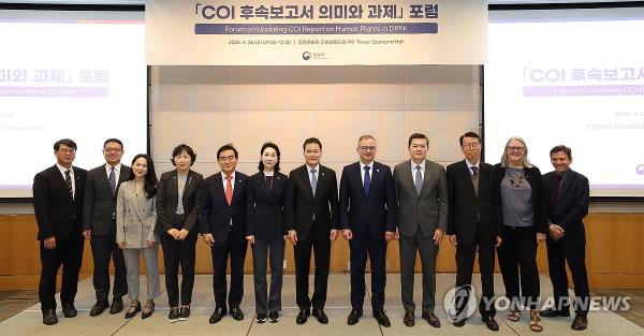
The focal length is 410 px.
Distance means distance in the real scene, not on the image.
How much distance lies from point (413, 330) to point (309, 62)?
321cm

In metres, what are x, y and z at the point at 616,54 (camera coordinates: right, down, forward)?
(3.71, -1.43, 5.20)

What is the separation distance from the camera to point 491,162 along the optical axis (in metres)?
5.44

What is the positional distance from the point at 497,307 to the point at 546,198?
4.03ft

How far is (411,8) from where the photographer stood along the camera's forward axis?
503 cm

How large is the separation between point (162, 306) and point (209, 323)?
0.76 m

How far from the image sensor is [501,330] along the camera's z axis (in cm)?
349

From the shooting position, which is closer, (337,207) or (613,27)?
(337,207)

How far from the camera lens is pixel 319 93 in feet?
18.3

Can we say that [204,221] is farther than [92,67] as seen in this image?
No

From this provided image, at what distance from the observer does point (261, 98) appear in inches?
220

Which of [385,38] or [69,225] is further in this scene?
[385,38]

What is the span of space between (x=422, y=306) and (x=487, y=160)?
2510 millimetres

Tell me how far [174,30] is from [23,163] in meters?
2.60

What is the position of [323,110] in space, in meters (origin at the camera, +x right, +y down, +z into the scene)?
(0.02, -0.78, 5.58)

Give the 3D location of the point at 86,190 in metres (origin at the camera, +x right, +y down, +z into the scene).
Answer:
(-2.19, 0.21, 3.85)

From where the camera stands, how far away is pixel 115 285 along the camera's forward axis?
4.03 m

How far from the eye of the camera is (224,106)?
5582mm

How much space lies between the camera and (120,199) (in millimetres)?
3760

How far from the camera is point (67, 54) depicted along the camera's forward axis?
5.27 metres

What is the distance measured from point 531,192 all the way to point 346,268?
2.75 meters
